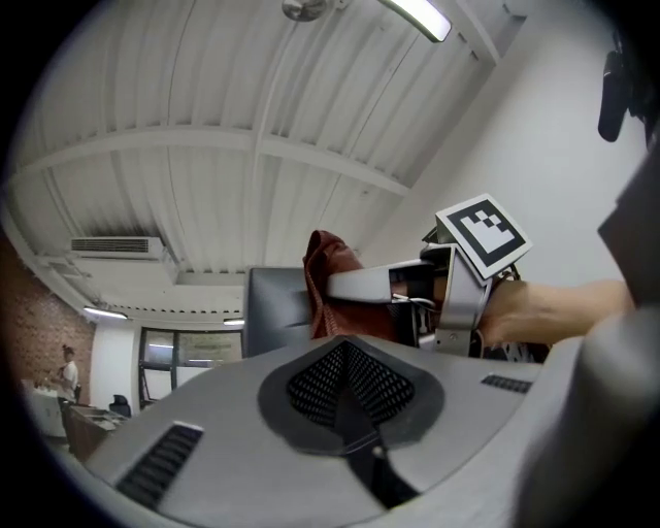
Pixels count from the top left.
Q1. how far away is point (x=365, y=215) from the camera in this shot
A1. 172.3 cm

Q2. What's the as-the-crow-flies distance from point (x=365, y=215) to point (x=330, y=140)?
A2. 89.4 cm

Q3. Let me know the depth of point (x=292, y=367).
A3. 6.7 cm

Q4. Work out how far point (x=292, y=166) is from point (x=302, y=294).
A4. 125.2 cm

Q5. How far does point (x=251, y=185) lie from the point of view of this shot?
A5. 112.3 cm

